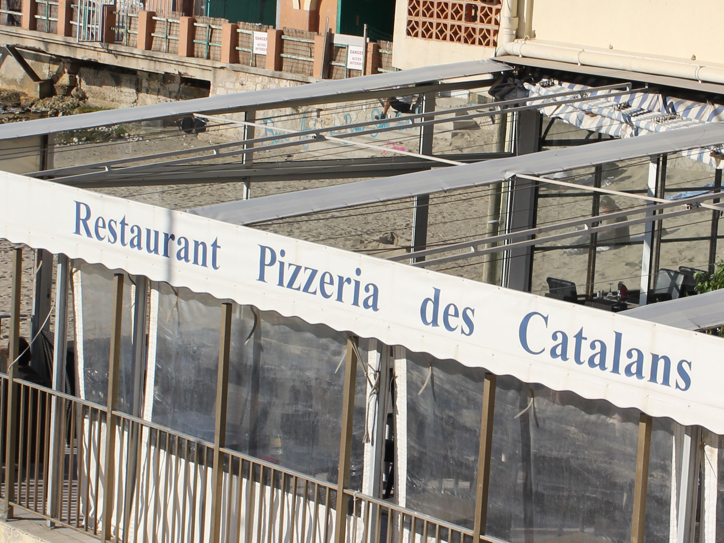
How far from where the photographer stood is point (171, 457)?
9910 mm

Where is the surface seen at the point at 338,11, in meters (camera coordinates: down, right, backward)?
(-6.48, -0.58, -37.15)

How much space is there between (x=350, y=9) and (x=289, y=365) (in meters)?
29.1

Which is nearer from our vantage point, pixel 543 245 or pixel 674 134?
pixel 674 134

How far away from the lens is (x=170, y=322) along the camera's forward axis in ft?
32.3

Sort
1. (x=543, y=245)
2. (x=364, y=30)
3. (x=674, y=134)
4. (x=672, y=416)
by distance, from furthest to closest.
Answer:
(x=364, y=30), (x=543, y=245), (x=674, y=134), (x=672, y=416)

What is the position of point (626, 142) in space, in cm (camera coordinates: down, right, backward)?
(-91, 186, -1045)

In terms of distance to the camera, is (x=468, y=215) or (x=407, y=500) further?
(x=468, y=215)

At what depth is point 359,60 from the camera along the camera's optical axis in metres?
30.8

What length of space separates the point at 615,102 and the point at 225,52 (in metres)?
22.6

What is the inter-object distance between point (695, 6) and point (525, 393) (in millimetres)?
5334

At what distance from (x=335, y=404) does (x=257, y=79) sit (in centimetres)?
2487

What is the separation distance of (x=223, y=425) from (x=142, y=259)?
1128 millimetres

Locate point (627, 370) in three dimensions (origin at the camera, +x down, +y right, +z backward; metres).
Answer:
(0.47, 1.25, -7.06)

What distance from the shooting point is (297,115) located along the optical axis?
18.7 meters

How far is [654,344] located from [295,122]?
2045 cm

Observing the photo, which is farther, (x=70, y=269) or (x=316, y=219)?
(x=316, y=219)

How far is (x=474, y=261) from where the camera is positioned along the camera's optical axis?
15.7 metres

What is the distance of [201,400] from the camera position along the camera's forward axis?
9.84 metres

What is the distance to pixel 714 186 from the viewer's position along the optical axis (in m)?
13.6

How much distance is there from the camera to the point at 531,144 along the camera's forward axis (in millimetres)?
14142

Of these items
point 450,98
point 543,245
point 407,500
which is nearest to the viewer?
point 407,500

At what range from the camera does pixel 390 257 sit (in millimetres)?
8538
